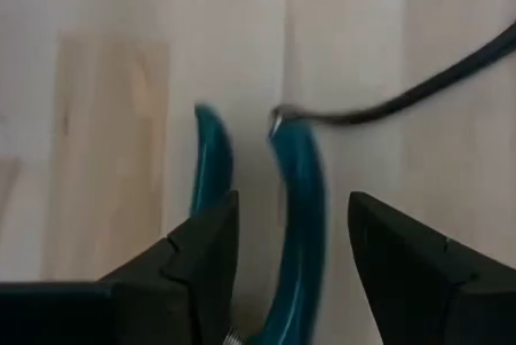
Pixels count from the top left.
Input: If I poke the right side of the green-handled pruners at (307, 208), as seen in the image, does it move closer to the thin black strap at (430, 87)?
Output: no
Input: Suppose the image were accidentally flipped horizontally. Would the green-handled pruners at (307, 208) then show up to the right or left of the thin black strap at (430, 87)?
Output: right
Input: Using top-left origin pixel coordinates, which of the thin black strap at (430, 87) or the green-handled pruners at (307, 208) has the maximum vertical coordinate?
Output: the green-handled pruners
